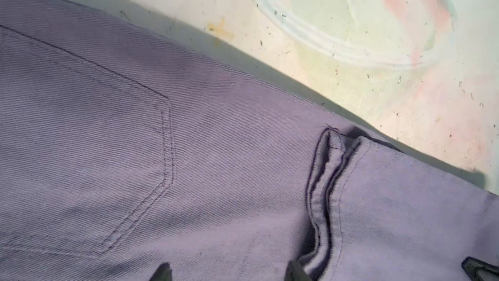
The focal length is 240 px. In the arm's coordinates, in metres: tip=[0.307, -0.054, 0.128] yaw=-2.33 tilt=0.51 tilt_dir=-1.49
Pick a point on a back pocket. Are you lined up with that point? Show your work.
Back pocket: at (58, 136)
Spot straight below the gripper: (186, 183)
Offset right in the picture ≈ -0.080 m
Offset up in the picture ≈ 0.037 m
Picture right, in the arm's axes = (cos(yaw), sin(yaw)) = (cos(-2.33), sin(-2.33)) = (-0.688, -0.725)
Picture up, in the arm's axes = (-sin(yaw), cos(yaw)) = (0.725, -0.688)
Move = offset right × picture right + offset up × picture up = -0.080 × (-0.688, -0.725) + 0.037 × (0.725, -0.688) = (0.082, 0.033) m
Goal = tip + move = (0.307, -0.054) + (0.082, 0.033) = (0.389, -0.021) m
Distance to move = √(0.082² + 0.033²) = 0.088 m
Lined up (within 0.02 m)? 0.088 ≥ 0.02, so no
